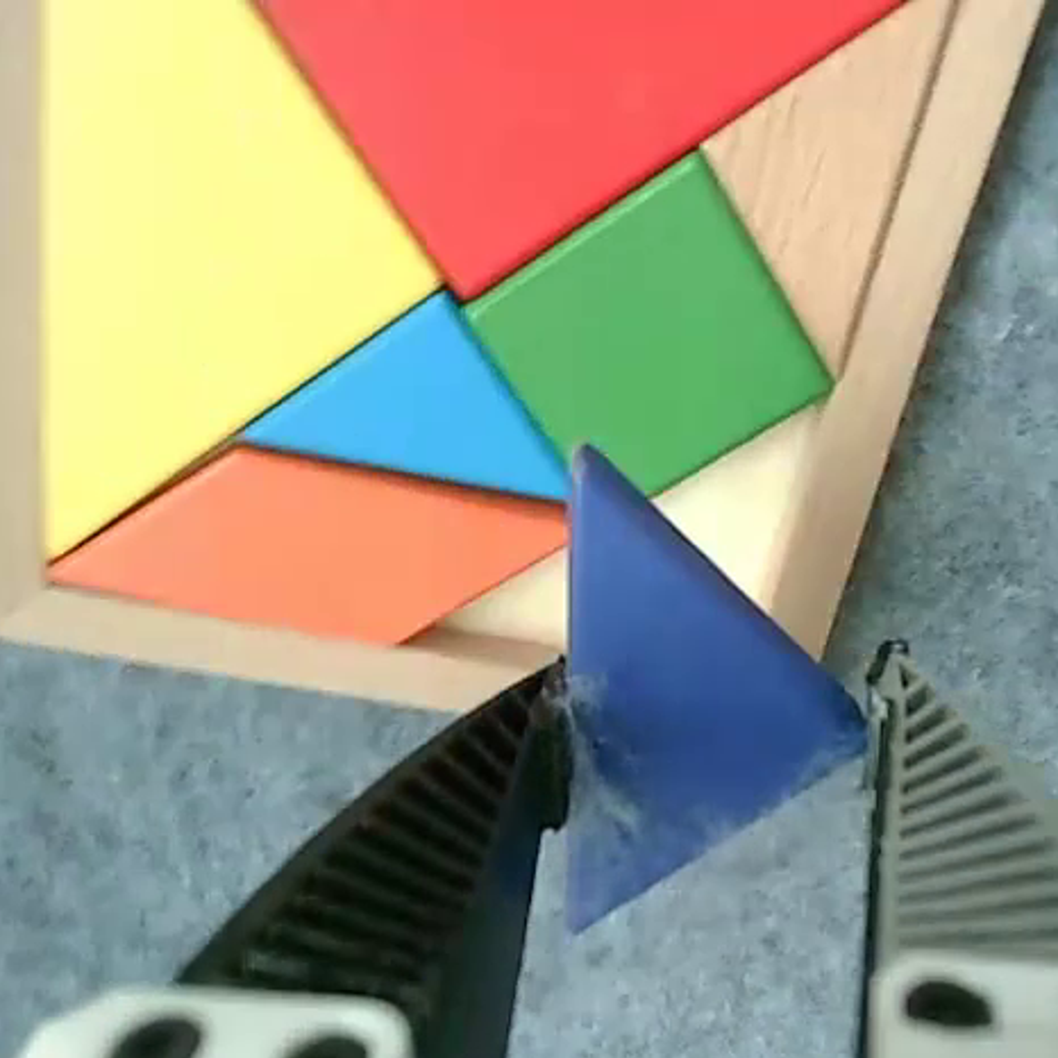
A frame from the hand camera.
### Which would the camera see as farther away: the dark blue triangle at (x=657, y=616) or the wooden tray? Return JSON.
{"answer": "wooden tray"}

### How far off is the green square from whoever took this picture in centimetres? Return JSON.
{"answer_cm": 13.2}

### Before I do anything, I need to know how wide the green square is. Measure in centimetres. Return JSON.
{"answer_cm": 3.6}

